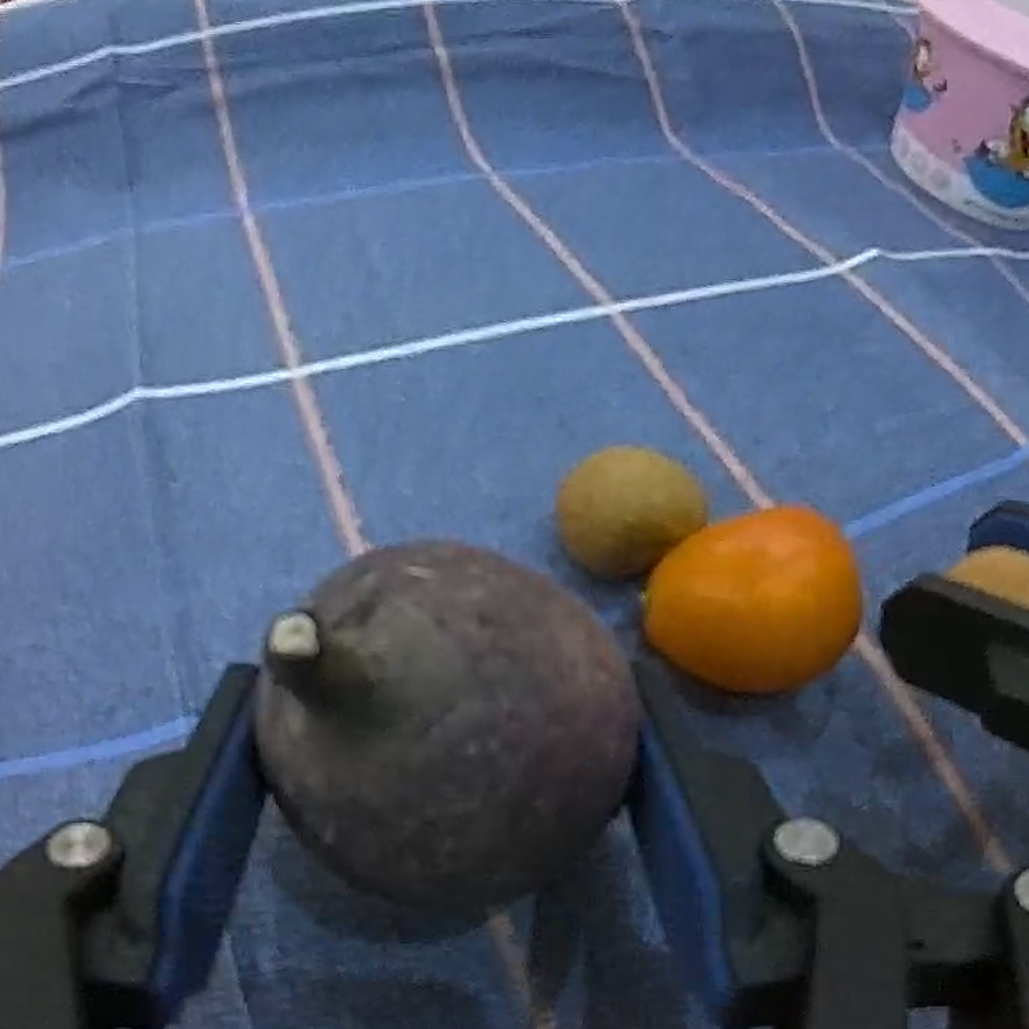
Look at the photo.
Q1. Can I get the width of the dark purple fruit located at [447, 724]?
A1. 1.7 in

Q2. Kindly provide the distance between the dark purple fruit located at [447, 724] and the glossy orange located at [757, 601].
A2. 2.7 in

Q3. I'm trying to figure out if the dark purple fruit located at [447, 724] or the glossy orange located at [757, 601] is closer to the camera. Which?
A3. the dark purple fruit

